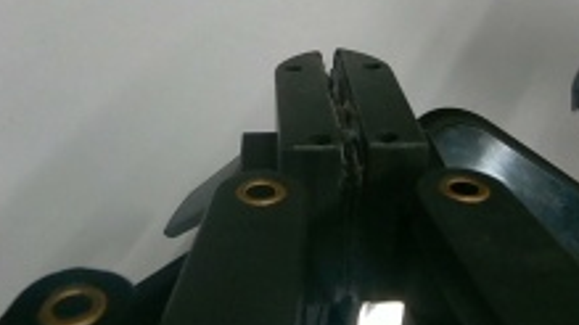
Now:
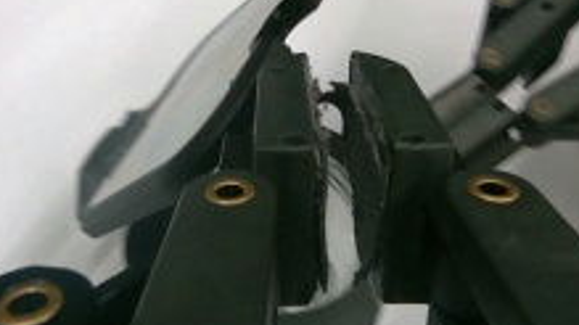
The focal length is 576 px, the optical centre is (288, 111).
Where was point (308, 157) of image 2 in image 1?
on the gripper
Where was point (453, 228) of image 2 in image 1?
on the gripper
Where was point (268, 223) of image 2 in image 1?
on the gripper
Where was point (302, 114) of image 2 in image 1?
on the gripper
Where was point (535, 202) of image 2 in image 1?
on the gripper
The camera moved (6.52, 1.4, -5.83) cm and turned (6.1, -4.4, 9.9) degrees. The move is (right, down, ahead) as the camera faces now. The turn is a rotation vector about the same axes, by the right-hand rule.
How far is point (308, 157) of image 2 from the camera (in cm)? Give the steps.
Same point in image 1: it moves with the camera, so can't triangulate
Estimated depth ≈ 8.2 cm
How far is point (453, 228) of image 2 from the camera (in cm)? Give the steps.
Same point in image 1: it moves with the camera, so can't triangulate
Estimated depth ≈ 7.3 cm
